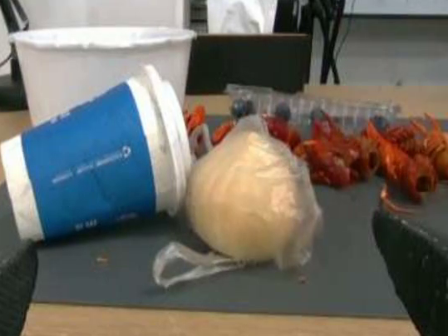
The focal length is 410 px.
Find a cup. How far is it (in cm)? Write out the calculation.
Location: (98, 161)
Endpoints: (5, 171), (186, 134)
Apparent size = √((186 - 5)² + (171 - 134)²) = 185 px
Actual size ≈ 12.4 cm
Depth = focal length × actual size / apparent size = 410 × 12.4 / 185 = 27.5 cm
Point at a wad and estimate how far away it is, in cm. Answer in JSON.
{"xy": [253, 199], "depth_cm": 25.5}
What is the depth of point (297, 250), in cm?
25.0
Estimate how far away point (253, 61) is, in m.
0.709
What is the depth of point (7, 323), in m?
0.099
